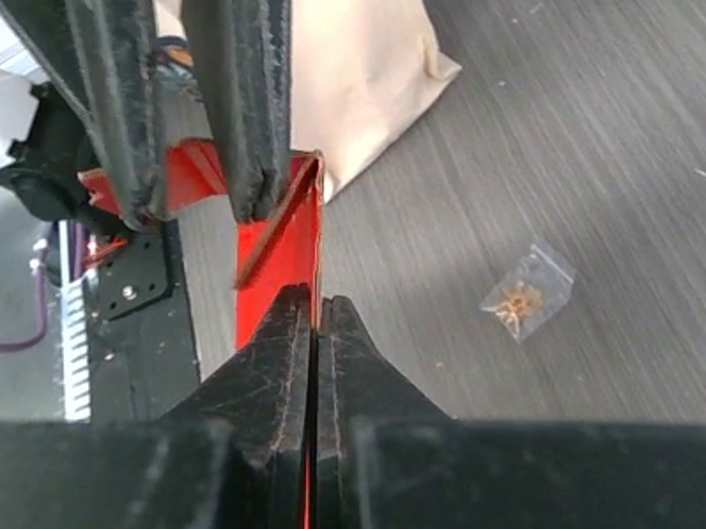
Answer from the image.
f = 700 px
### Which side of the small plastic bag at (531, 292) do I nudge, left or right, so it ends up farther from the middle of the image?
left

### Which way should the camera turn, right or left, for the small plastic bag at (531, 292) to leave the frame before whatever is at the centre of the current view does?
left

